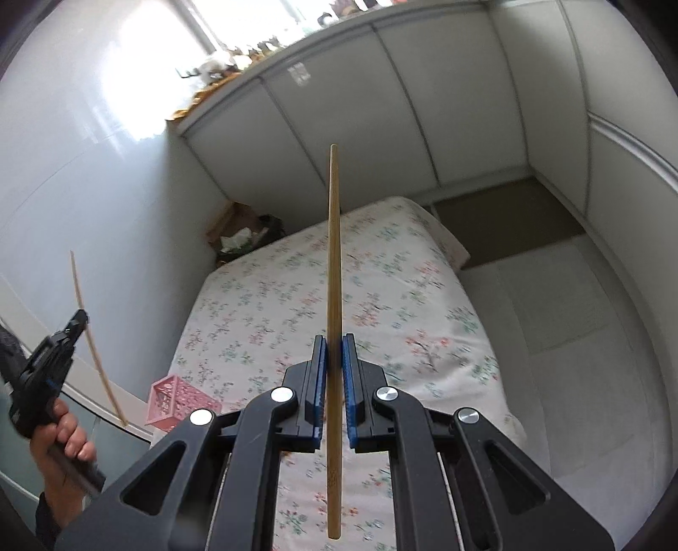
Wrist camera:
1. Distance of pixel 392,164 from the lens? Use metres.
Roughly 0.842m.
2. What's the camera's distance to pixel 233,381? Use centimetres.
39.2cm or so.
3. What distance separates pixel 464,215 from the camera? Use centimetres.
The camera is 85.2cm from pixel 464,215.
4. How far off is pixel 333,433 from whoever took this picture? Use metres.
The depth is 0.110m.
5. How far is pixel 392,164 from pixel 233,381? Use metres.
0.823m or so.
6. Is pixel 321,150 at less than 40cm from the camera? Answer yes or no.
no
